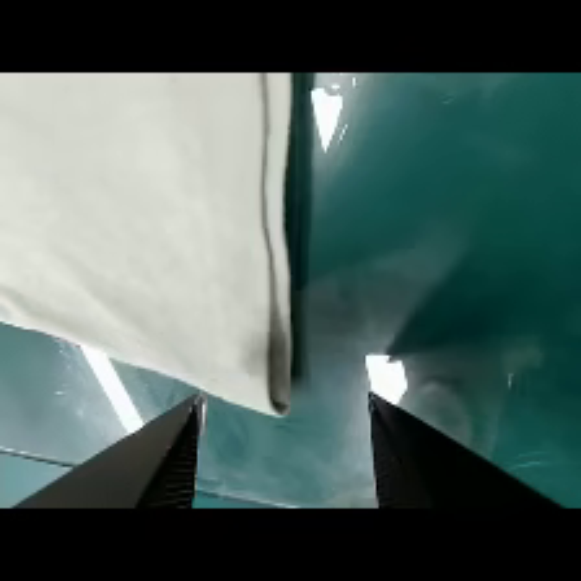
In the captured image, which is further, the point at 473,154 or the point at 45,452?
the point at 45,452

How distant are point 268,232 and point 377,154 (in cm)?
3.7

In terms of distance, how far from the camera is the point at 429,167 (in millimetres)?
151

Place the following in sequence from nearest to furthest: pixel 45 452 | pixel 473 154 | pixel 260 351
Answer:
pixel 473 154, pixel 260 351, pixel 45 452

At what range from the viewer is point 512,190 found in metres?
0.148

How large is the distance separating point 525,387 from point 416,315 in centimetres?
4.2

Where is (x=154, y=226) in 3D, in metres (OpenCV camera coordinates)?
(-0.030, -0.030, 0.184)

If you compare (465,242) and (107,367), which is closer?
(465,242)

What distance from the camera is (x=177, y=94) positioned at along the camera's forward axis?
153 mm

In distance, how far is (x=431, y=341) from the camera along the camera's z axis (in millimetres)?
186

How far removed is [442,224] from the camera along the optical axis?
160mm

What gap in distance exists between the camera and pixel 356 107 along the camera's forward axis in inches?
5.83

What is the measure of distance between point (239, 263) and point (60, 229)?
2.53 inches

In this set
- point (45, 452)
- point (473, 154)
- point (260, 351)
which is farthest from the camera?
point (45, 452)

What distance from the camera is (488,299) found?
0.169 m

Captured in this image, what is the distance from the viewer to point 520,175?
145 millimetres

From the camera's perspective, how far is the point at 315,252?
0.179 meters

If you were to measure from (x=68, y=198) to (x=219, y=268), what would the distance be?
53 millimetres

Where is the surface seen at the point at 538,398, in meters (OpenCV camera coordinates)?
(0.089, 0.024, 0.186)

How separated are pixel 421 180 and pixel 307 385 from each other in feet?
0.299

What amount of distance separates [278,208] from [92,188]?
0.198 ft

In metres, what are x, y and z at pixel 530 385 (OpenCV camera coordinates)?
(0.086, 0.019, 0.184)

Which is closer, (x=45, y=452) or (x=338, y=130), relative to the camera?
(x=338, y=130)
